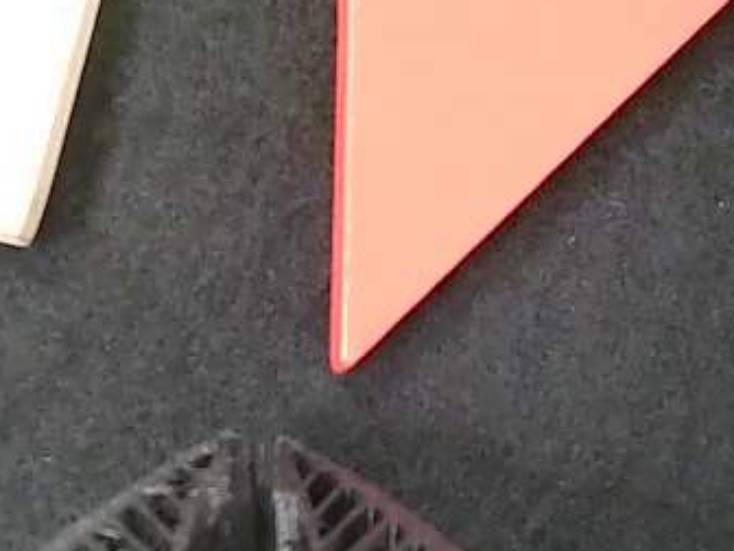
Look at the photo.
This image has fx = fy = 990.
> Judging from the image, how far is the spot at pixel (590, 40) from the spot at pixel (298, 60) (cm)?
About 4.1 centimeters.
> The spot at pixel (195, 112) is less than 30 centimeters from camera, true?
Yep.
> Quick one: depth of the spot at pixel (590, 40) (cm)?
About 14.2 centimeters.
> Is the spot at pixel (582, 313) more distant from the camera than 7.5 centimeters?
Yep.
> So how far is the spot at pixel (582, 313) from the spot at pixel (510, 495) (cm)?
About 2.7 centimeters.
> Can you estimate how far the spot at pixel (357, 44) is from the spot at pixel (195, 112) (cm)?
About 2.4 centimeters.
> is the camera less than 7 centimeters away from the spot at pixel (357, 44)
Nope.
